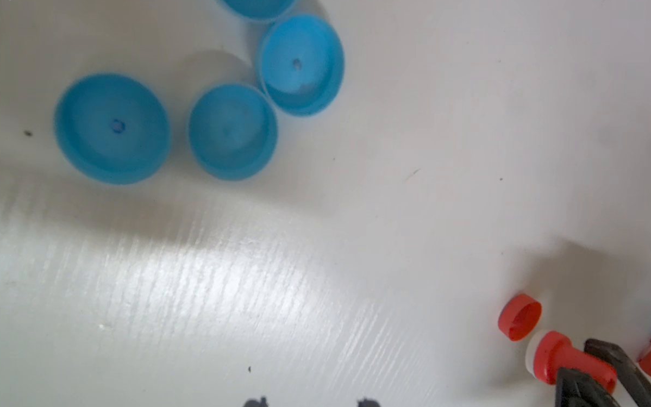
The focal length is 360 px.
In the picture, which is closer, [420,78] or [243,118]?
[243,118]

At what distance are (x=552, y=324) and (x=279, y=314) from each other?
0.664ft

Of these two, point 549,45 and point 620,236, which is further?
point 620,236

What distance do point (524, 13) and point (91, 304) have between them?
17.8cm

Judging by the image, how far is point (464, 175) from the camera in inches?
6.25

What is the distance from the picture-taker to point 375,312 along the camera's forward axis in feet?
0.55

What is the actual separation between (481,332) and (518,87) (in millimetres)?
129

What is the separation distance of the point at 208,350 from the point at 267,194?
0.06 metres

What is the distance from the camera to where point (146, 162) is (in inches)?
3.85

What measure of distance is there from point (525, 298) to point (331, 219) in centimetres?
14.6

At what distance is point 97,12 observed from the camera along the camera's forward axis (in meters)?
0.09

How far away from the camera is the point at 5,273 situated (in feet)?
0.31

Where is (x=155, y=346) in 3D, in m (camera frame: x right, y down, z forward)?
(-0.059, 0.047, 0.123)

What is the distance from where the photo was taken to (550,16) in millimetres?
148

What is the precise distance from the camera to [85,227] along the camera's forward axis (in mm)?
100

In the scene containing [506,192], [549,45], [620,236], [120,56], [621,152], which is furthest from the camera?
[620,236]

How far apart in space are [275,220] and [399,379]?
4.74 inches

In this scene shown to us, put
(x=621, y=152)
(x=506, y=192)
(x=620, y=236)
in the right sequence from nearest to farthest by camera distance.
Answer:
(x=506, y=192)
(x=621, y=152)
(x=620, y=236)

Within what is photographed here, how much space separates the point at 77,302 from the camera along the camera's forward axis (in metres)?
0.11

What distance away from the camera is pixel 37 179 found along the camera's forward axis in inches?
3.59

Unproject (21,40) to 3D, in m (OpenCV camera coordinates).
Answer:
(-0.069, -0.035, 0.081)

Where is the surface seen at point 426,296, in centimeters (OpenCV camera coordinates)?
(4.9, 4.3, 17.8)

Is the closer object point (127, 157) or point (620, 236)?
point (127, 157)
